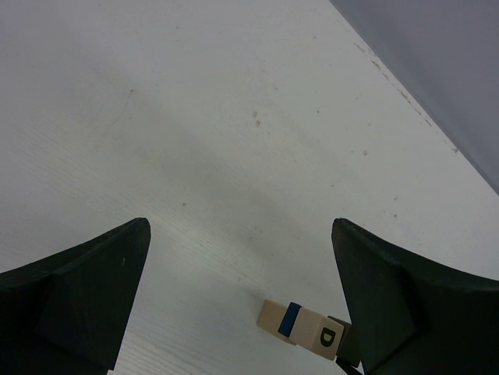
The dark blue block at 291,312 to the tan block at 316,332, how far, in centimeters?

Straight line: 3.6 centimeters.

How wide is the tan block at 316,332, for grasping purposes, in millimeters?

Maybe 44 millimeters.

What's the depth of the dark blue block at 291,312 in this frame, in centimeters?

Close to 30.4 centimeters.

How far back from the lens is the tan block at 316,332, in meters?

Somewhere near 0.273 meters.

